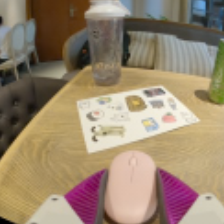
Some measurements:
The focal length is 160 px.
Question: How distant is the spot at (144,24) from the pale pink mouse at (131,188)? Tell me briefly.
Answer: It comes to 1417 mm.

Question: Does the round wooden table at (52,155) sit beyond the 500 mm mark from the camera?
Answer: No.

Question: The spot at (199,133) or the pale pink mouse at (131,188), which one's closer? Tell me briefly.
Answer: Closer: the pale pink mouse at (131,188)

Question: Camera distance of the printed sheet at (136,114)? Tell me briefly.
Answer: Depth: 308 mm.

Question: Distance, the printed sheet at (136,114) to the round wooden table at (52,155)? Tell me briefly.
Answer: ~172 mm

Question: Which is further off, the spot at (144,24) or the spot at (57,74)? Tell me briefly.
Answer: The spot at (57,74) sits farther back.

Question: Next: the spot at (74,151) or the spot at (85,41), which is closer to the camera? Tell me briefly.
Answer: Should be the spot at (74,151).

Question: What's the distance to the spot at (107,89) from the camera position? Tell me briefly.
Answer: I'd estimate 399 mm.

